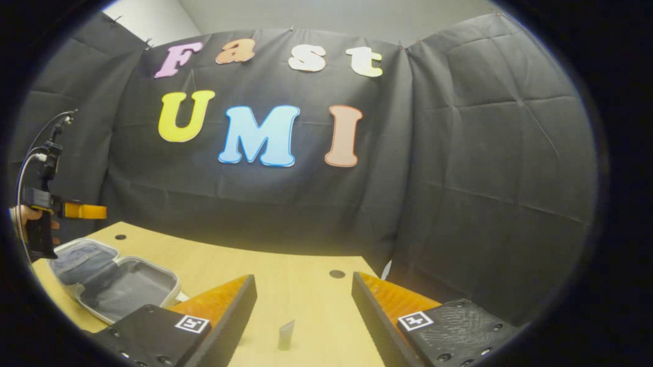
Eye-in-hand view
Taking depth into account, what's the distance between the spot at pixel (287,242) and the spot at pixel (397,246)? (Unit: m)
I'd say 0.536 m.
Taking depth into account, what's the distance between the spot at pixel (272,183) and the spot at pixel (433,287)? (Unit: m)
I'd say 0.902 m.
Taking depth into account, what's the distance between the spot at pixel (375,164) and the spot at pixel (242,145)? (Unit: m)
I'd say 0.624 m.
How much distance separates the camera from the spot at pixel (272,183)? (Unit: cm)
It's 86.2 cm away.
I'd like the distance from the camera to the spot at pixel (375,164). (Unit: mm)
Depth: 903 mm.
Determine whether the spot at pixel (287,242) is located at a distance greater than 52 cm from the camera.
Yep.
